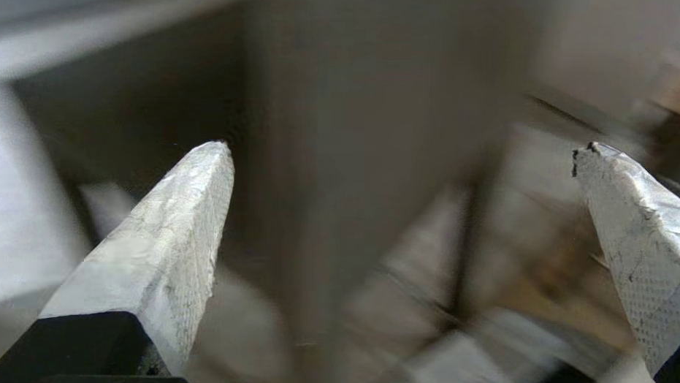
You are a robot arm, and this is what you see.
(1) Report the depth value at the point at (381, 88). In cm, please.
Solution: Approx. 23 centimeters.
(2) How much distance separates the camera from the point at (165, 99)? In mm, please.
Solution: Approx. 473 millimeters.
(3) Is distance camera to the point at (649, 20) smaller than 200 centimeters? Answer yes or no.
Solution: Yes.
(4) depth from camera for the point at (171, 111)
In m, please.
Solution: Approx. 0.46 meters.
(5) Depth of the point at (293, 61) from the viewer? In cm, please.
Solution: Approx. 18 centimeters.
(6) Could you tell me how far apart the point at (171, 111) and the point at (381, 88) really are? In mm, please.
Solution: Approx. 292 millimeters.
